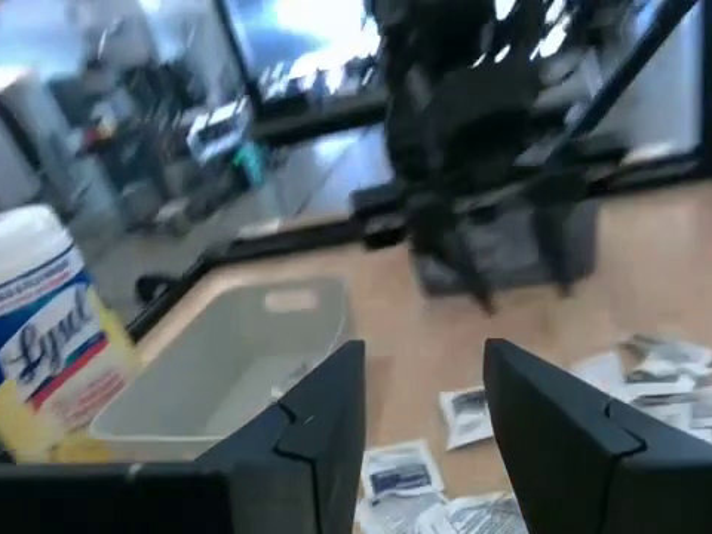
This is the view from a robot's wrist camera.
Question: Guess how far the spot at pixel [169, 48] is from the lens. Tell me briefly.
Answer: Around 438.3 centimetres.

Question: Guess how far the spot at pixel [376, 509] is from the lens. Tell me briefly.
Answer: Around 28.4 centimetres.

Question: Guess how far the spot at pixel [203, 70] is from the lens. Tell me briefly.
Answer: Around 452.3 centimetres.

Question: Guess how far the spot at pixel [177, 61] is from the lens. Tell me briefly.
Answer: Around 441.6 centimetres.

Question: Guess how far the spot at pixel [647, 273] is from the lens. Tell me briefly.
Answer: Around 42.8 centimetres.

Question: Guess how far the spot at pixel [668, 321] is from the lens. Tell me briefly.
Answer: Around 36.5 centimetres.

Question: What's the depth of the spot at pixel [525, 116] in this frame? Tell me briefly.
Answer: The camera is 28.0 centimetres from the spot at pixel [525, 116].

